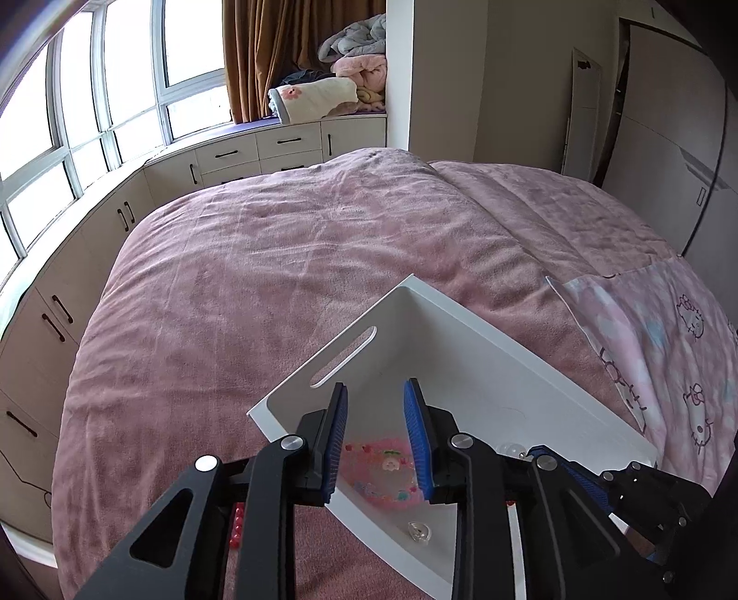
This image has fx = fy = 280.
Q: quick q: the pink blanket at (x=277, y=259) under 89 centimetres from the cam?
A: yes
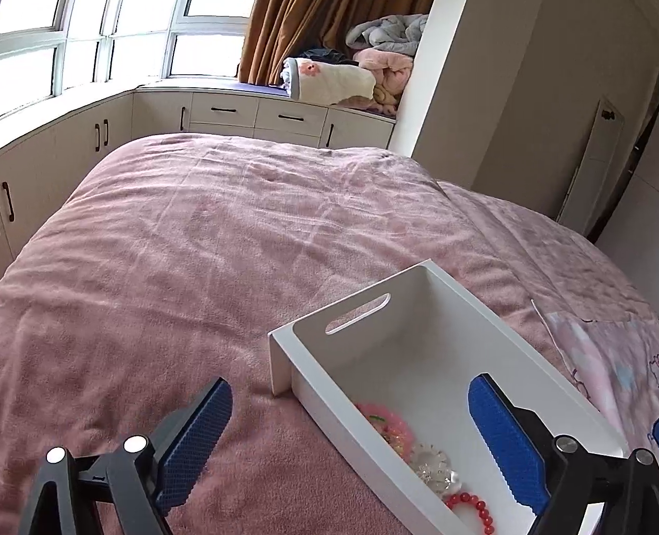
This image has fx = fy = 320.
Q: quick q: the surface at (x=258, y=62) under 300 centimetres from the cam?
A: yes
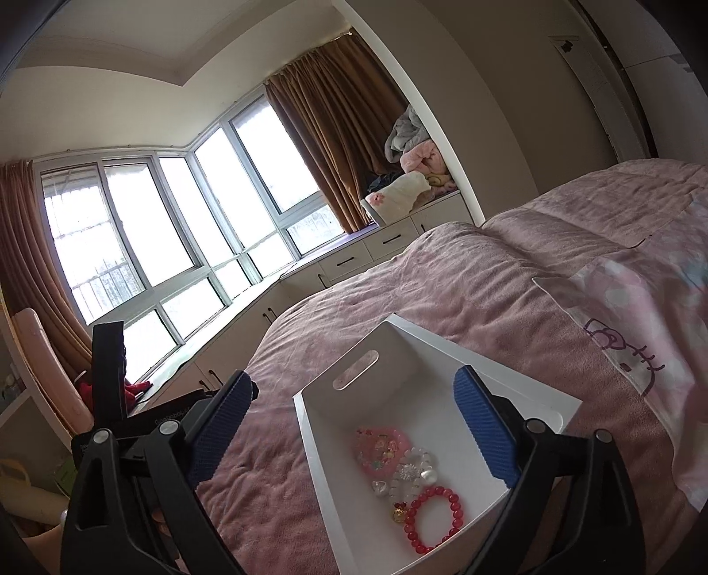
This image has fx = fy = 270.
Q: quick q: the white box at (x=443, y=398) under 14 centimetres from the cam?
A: no
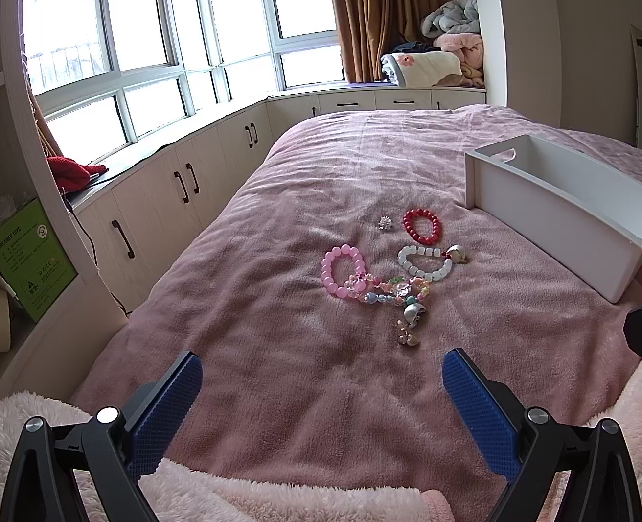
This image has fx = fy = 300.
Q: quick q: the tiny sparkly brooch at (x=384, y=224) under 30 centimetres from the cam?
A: no
